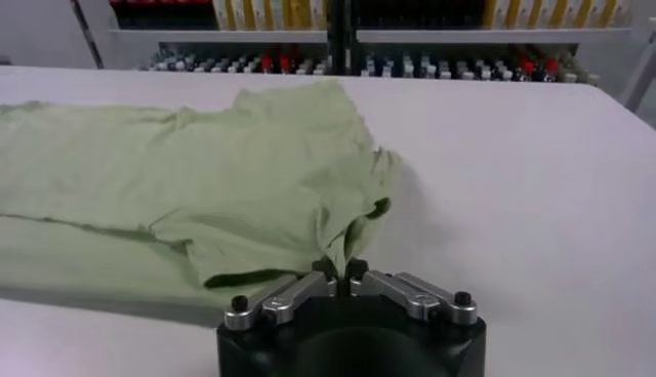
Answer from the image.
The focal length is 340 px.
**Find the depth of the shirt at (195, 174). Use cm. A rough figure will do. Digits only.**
37

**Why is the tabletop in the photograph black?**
It is not black; it is white.

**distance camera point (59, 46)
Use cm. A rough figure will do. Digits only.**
211

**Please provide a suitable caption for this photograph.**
A robotic gripper holds the edge of a pale green fabric item on a table.

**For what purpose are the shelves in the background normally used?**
They are normally used to store or display items such as bottles.

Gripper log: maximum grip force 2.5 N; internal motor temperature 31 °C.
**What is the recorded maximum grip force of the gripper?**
2.5 N

